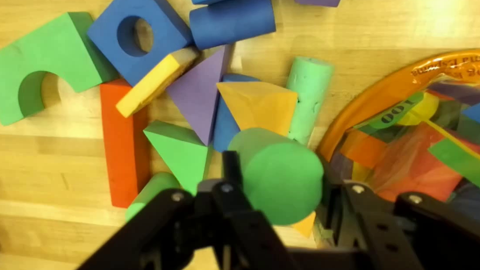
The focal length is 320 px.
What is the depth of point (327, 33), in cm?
30.7
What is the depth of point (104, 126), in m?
0.352
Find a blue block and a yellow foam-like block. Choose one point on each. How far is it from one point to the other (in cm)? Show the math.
Blue block: at (140, 2), depth ≈ 29.7 cm
Yellow foam-like block: at (168, 70), depth ≈ 27.5 cm
Gap in the image plane ≈ 7.3 cm
Depth gap = 29.7 - 27.5 = 2.2 cm
Straight-line distance = √(gap in the image plane² + depth gap²) = √(7.3² + 2.2²) = 7.6 cm
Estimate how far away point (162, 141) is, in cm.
34.4
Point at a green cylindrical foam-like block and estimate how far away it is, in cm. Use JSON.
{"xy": [281, 165], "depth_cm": 14.4}
